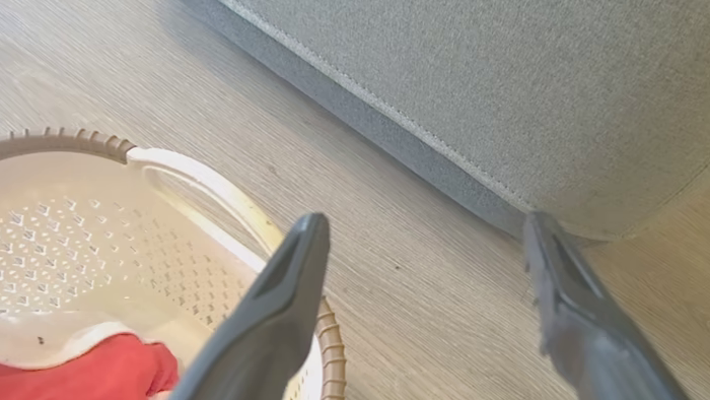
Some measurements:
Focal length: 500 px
Prompt: Hey, which is nearer the camera, pixel x=74, y=103 or the basket at x=49, y=223?
Response: the basket at x=49, y=223

Prompt: Say the depth of pixel x=643, y=90. Answer in mm.
Response: 235 millimetres

Prompt: nearer the camera? pixel x=98, y=202 or pixel x=423, y=277
Response: pixel x=98, y=202

